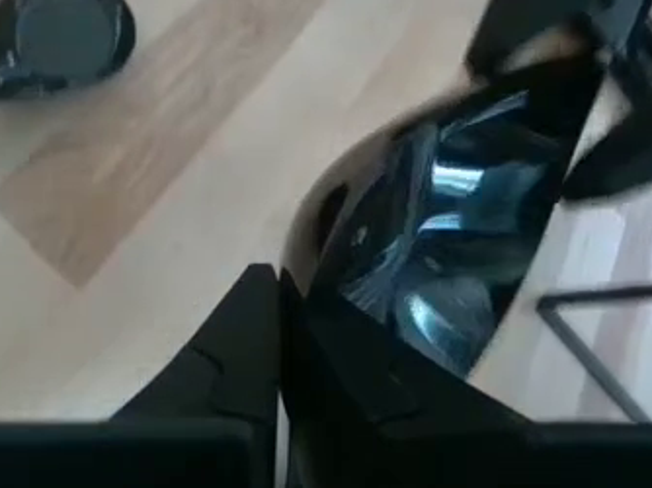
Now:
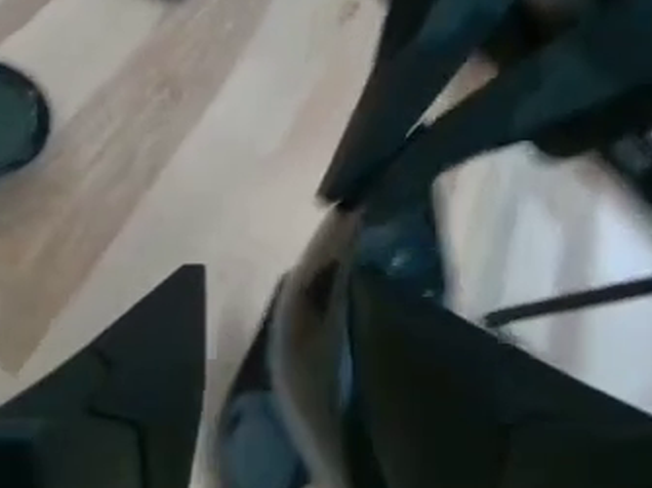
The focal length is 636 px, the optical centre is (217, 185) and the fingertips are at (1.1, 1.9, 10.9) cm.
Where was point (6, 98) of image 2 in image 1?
[93, 11]
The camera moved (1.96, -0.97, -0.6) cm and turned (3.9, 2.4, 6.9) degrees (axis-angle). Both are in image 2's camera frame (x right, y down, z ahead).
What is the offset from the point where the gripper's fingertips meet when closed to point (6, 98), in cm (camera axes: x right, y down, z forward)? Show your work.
Match in image 1: (93, 11)
Lens distortion: small
Corrected for the turn = (93, 11) rotated by (-3.9, -2.4, -6.9) degrees = (50, 73)
Parallax in x = 50 − 6 = 44 px
Pixels from centre = 50 − 217 = -167 px
Depth = (focal length × move right − pixels from centre × move ahead) ÷ parallax = (636 × 1.96 − (-167) × (-0.6)) ÷ 44 = (1246.56 − 100.2) ÷ 44 = 1146.36 ÷ 44 = 26.1 cm
Right of the camera = (x − centre x) × depth ÷ focal length = (6 − 217) × 26.1 ÷ 636 = -8.7 cm
Down from the camera = (y − centre y) × depth ÷ focal length = (98 − 185) × 26.1 ÷ 636 = -3.6 cm
Offset = (right, down, depth) − fingertips = (-8.7, -3.6, 26.1) − (1.1, 1.9, 10.9) = (-9.8, -5.5, 15.2) cm
Is that point where the fingertips would close? no
